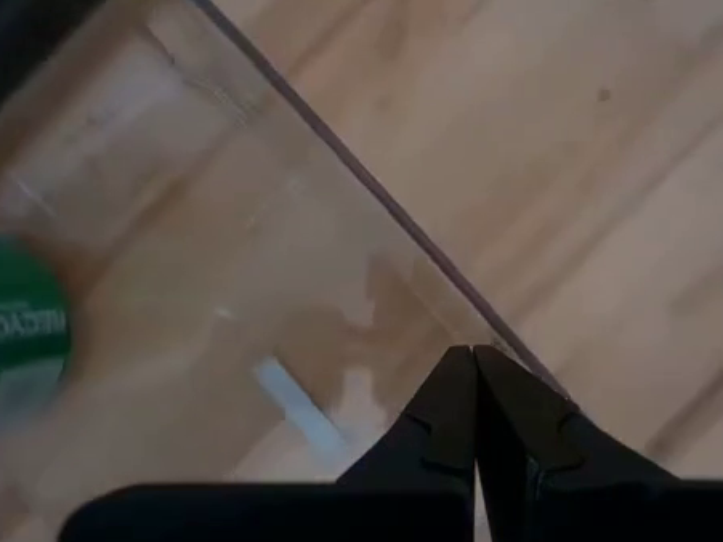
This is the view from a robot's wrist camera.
A straight line from the surface at column 422, row 63 to the surface at column 56, row 214 would be 13.6 cm long.
By my estimate, the surface at column 239, row 151 is 18.4 cm from the camera.
In this image, the depth of the surface at column 654, row 42 is roughly 16.7 cm.
